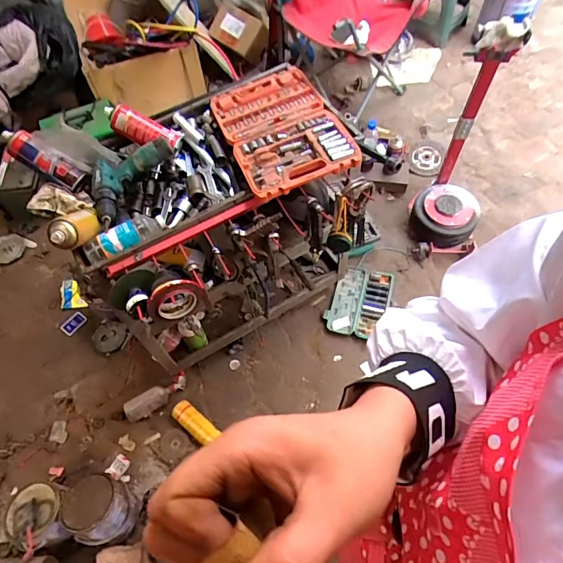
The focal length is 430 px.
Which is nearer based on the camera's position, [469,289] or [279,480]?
[279,480]

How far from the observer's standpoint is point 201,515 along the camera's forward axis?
173 millimetres

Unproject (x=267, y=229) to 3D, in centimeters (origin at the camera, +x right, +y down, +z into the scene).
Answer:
(-3.0, -10.8, 89.5)

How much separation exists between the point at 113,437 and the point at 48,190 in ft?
2.822

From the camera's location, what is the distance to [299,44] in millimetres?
1754

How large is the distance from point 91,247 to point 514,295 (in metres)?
0.782

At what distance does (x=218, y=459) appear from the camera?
18.3cm

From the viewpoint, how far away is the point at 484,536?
0.803 feet

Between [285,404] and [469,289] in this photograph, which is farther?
[285,404]

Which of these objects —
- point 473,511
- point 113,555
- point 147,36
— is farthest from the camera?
point 147,36

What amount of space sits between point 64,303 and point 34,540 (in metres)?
0.787

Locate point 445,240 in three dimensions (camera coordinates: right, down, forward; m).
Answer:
(0.625, -0.158, 1.644)

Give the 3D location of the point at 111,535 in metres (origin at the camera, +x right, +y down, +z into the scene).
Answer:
(-0.466, 0.695, 1.180)

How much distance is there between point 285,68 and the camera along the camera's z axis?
1042 mm

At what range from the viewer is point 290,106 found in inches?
39.25

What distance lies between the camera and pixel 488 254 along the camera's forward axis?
33.9cm

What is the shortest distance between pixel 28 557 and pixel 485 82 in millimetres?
1817

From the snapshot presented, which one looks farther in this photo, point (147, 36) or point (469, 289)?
point (147, 36)

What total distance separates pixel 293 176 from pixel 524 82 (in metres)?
1.772

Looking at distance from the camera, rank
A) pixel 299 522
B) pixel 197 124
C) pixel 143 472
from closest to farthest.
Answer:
pixel 299 522, pixel 197 124, pixel 143 472

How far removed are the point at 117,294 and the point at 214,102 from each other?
20.50 inches

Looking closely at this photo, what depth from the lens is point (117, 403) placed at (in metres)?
1.457

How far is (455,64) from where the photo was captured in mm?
2150
